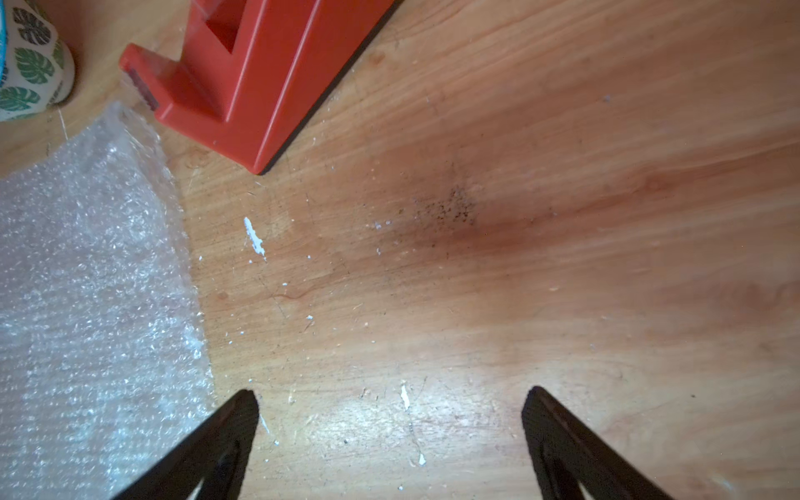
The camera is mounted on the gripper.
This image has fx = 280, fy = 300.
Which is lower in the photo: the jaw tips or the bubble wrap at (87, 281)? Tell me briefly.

In the photo, the jaw tips appear lower than the bubble wrap at (87, 281).

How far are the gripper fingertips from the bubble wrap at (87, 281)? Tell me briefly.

approx 30.2 cm

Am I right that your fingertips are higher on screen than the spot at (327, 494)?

Yep.

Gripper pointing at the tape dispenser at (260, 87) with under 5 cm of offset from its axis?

Nope

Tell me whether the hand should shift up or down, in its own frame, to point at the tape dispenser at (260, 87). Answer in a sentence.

Shift up.

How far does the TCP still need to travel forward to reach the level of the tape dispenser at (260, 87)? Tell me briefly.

10.3 cm or so.

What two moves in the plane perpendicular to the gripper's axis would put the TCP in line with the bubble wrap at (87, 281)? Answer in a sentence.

Shift 26.5 cm to the left and 4.6 cm down.

